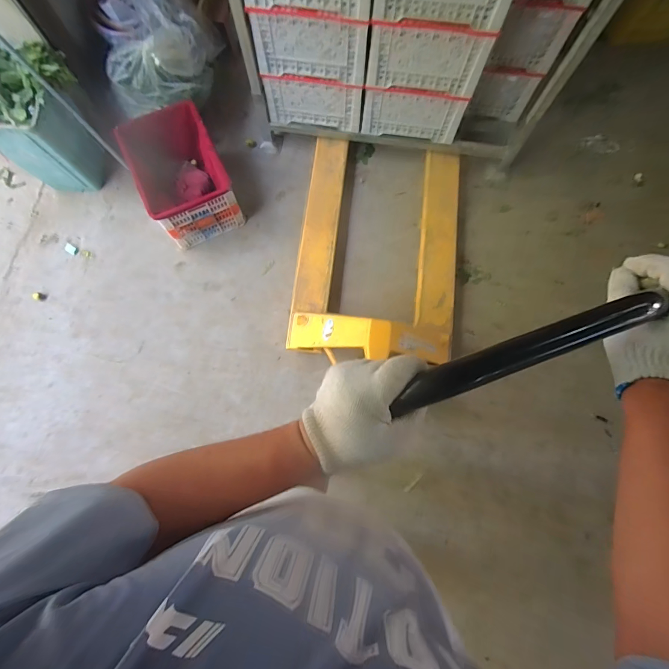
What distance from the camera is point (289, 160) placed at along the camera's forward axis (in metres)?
1.790

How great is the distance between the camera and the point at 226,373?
4.793ft

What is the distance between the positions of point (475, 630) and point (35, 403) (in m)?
1.913

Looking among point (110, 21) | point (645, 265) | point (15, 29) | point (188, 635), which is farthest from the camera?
point (110, 21)

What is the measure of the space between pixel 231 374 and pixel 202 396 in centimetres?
15.1

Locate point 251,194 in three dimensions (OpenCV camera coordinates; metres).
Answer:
(-0.407, -0.689, 1.711)

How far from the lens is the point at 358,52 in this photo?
1.272 metres

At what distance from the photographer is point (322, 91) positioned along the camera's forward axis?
1.465 m

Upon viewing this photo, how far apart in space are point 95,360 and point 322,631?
161.7cm

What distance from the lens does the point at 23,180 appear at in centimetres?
172.4

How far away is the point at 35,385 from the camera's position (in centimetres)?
138.5

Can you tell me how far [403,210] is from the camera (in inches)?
66.25

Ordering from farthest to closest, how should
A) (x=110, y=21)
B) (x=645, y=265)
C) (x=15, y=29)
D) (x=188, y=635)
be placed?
(x=110, y=21)
(x=15, y=29)
(x=645, y=265)
(x=188, y=635)

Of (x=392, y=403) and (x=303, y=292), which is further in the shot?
(x=303, y=292)

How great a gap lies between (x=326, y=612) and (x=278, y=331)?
1326 millimetres

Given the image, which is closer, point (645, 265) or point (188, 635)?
point (188, 635)

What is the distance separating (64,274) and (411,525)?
185.6 centimetres

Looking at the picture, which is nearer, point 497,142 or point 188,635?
point 188,635

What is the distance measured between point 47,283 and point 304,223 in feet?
3.897

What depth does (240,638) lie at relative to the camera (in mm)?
184

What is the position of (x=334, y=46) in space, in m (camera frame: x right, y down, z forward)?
(0.001, -1.042, 1.255)

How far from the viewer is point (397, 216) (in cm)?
167.7

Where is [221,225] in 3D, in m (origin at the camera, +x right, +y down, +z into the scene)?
(-0.518, -0.499, 1.587)
